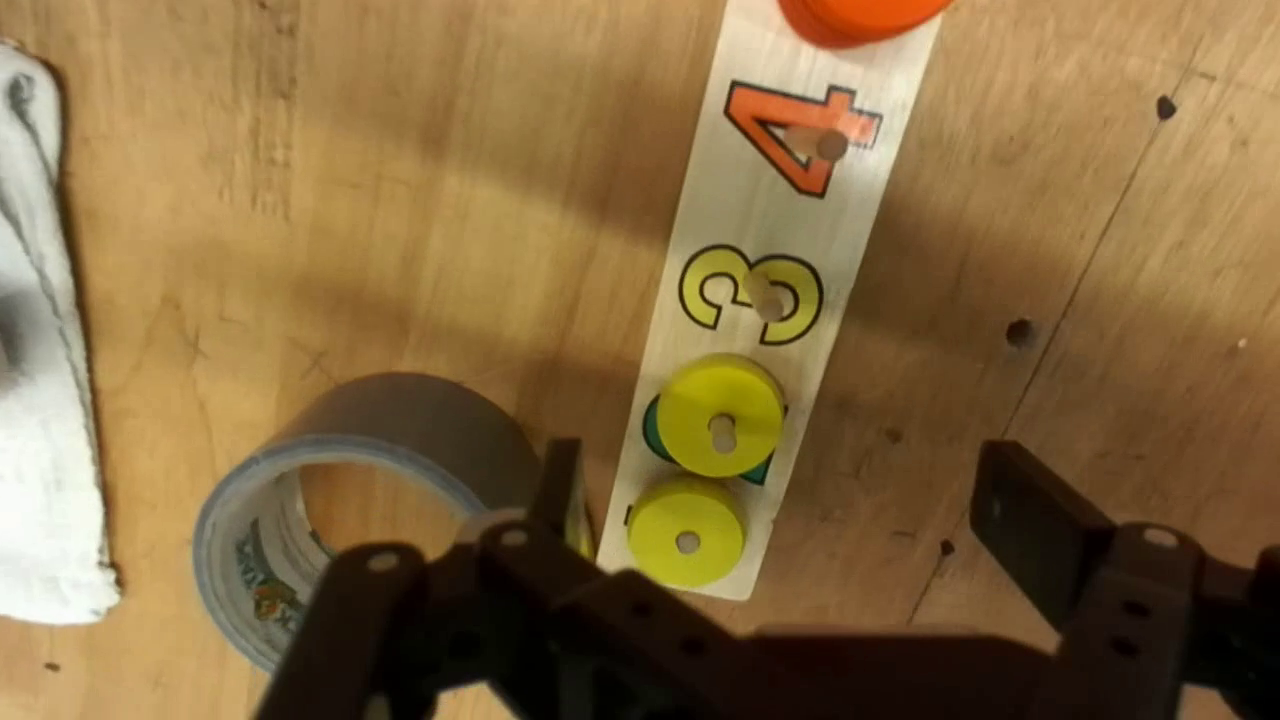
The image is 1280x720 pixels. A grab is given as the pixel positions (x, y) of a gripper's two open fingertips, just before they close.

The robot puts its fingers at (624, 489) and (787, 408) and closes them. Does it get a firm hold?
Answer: No

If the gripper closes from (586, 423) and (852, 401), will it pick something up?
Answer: Yes

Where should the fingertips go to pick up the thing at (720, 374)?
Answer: [[625, 419], [812, 395]]

